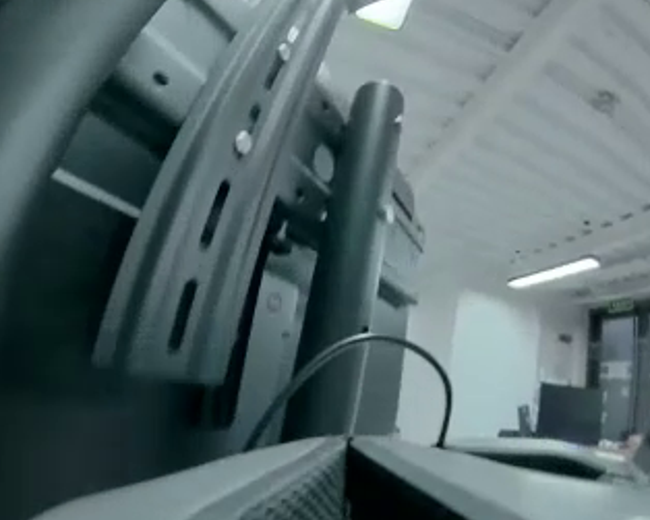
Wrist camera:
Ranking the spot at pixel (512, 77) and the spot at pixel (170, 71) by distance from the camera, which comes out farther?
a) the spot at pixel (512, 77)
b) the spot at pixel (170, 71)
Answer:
a
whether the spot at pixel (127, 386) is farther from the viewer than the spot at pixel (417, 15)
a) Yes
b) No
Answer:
b
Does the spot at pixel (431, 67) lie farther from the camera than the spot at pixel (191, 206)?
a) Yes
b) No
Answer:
a
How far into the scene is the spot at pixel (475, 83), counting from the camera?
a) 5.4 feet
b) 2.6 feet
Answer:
a
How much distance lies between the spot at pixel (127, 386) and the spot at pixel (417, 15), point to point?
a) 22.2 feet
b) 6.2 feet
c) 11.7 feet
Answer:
b
